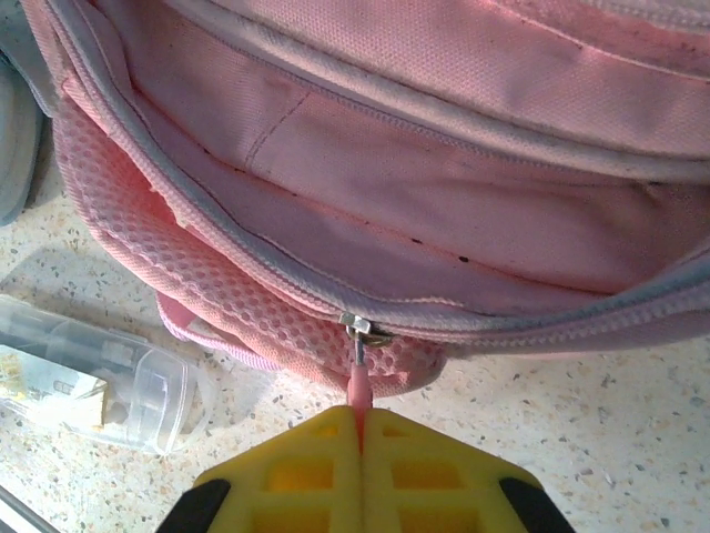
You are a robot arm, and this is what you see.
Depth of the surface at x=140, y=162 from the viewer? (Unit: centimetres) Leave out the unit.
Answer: 10.5
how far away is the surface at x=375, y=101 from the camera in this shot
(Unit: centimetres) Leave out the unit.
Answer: 11.1
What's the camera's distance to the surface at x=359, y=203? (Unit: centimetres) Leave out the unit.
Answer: 11.4
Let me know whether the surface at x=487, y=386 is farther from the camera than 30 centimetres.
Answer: no
